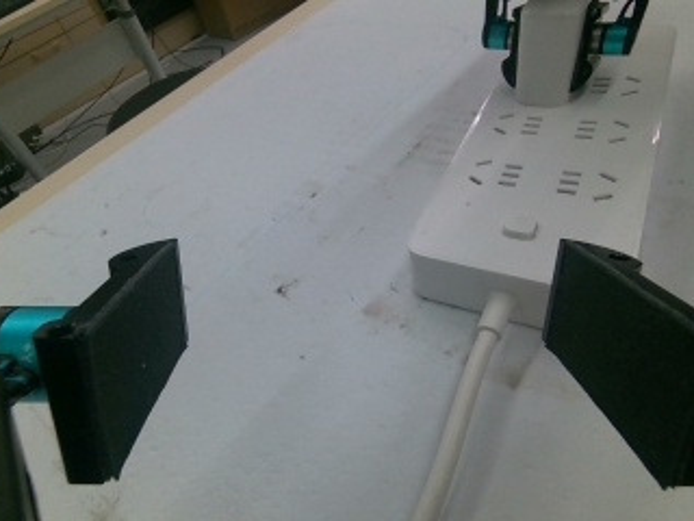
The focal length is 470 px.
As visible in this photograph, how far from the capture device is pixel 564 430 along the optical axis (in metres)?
0.171

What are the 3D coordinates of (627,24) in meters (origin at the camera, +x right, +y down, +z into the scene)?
(0.137, -0.115, 0.235)

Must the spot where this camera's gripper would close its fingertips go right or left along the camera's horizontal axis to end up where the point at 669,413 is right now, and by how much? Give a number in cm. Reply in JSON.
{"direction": "right", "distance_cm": 4.5}

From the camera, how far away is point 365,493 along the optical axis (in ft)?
0.555

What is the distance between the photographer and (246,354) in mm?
222

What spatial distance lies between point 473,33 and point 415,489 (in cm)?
37.1

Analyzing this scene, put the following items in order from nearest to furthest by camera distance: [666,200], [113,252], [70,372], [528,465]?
1. [70,372]
2. [528,465]
3. [666,200]
4. [113,252]

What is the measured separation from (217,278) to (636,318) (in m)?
0.218

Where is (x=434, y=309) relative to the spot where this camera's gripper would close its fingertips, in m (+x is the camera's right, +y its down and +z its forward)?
(0.036, 0.015, 0.104)

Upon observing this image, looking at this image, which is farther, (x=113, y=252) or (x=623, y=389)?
(x=113, y=252)

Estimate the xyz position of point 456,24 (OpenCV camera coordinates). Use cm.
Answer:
(9.7, -20.9, 42.2)

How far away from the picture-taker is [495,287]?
0.194 meters

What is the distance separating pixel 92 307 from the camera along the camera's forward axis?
73 mm

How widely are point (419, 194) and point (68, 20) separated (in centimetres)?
224.0

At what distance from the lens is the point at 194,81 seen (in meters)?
0.475

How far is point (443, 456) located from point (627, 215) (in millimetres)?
121

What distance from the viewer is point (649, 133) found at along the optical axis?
0.226 metres

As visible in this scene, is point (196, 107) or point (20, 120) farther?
point (20, 120)

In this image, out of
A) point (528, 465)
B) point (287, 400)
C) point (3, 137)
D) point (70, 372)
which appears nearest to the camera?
point (70, 372)

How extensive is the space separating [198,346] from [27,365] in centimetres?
16.3

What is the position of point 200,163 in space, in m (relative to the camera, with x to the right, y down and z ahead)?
(-0.111, -0.073, 0.351)

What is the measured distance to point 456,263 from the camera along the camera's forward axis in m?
0.195

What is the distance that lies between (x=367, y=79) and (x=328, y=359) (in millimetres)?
263

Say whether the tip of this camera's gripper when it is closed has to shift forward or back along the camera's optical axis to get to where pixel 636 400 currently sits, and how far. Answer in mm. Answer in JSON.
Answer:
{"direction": "back", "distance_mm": 34}

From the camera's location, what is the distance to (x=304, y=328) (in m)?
0.225

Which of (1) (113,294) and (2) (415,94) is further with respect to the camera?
(2) (415,94)

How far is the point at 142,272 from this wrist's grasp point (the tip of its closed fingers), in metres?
0.051
